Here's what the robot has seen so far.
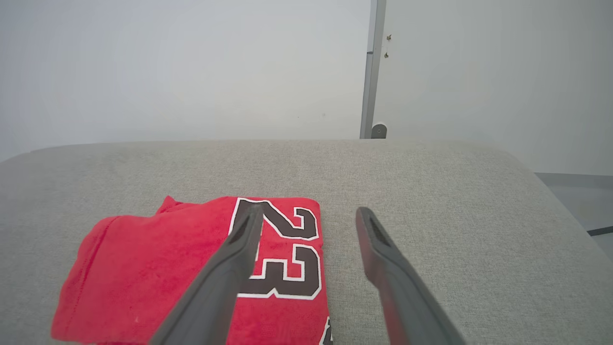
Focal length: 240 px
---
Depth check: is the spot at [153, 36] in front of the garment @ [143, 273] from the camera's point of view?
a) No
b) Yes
a)
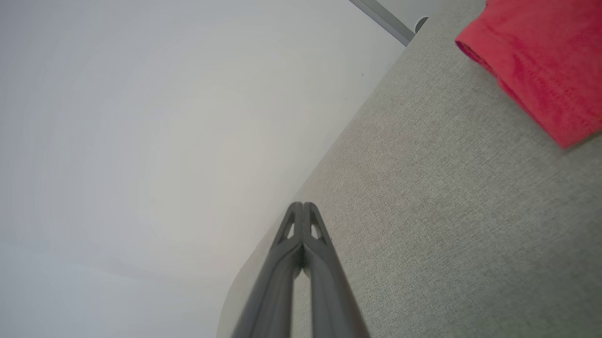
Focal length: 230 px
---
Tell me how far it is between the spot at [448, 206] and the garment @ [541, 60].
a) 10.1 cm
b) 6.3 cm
a)
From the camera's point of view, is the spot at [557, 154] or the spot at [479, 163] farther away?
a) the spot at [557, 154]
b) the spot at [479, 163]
b)
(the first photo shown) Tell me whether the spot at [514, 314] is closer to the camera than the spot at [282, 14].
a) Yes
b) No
a)
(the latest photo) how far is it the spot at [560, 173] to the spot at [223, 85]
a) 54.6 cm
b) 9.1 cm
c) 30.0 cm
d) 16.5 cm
a)
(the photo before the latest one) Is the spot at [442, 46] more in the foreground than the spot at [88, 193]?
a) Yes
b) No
b)
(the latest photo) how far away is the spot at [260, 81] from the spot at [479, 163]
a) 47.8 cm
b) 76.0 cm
a)
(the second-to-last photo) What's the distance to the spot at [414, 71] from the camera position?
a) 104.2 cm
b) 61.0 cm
b)
